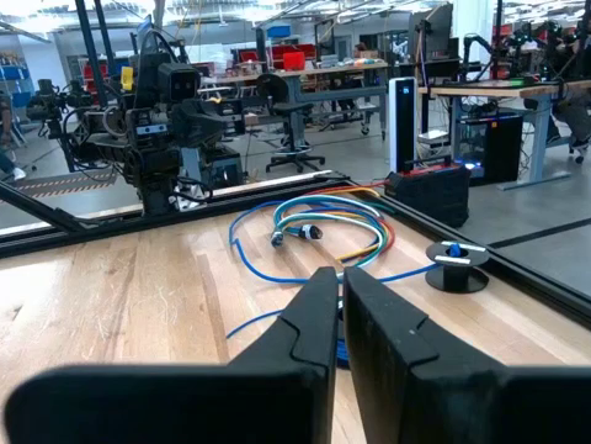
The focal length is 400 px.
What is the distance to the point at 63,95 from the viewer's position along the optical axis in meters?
2.12

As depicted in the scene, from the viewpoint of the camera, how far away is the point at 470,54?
3.75 meters

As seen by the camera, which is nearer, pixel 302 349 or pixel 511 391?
pixel 511 391

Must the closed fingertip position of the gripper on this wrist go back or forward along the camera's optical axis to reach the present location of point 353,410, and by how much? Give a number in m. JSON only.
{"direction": "forward", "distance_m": 0.189}

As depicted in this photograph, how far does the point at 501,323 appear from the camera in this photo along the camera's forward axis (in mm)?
371

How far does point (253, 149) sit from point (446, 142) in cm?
209.6

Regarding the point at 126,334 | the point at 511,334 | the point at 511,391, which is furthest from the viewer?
the point at 126,334

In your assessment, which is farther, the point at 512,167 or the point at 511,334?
the point at 512,167

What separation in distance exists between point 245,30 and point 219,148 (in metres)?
2.43

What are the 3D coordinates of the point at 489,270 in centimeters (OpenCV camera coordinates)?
(22.5, 5.6, 45.3)

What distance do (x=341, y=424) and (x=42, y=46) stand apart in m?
5.49

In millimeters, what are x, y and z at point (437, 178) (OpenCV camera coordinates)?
(844, -261, 2321)

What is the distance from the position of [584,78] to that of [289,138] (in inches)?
105.02

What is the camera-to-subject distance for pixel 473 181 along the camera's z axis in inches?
128.18

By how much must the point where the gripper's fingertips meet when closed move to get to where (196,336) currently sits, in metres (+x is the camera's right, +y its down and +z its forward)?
(-0.114, 0.099, 0.298)

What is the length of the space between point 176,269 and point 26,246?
31.4 cm

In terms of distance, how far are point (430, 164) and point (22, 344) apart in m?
2.52

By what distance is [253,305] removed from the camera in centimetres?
44.9

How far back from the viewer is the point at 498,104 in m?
3.34

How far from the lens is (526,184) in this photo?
10.211 feet

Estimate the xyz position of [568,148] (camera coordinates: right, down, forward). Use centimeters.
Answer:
(267.4, -71.9, 377.4)

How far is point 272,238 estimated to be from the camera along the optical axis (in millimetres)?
567

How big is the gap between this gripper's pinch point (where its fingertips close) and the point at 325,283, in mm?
19

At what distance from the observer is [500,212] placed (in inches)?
103.70

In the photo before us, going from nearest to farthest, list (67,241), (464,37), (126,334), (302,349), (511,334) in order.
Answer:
1. (302,349)
2. (511,334)
3. (126,334)
4. (67,241)
5. (464,37)

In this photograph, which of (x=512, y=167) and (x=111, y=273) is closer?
(x=111, y=273)

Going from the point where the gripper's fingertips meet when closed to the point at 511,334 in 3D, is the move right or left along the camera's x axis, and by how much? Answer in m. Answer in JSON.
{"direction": "right", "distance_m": 0.184}
